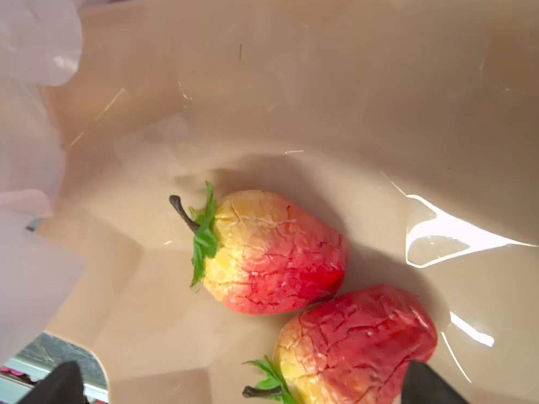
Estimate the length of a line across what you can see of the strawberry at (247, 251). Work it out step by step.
True span ≈ 7.1 cm
Edge pixels: (193, 243), (346, 266)
Apparent span = √((346 - 193)² + (266 - 243)²) = 155 px
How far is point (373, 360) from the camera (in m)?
0.15
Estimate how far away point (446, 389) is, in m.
0.08
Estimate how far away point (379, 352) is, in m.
0.15
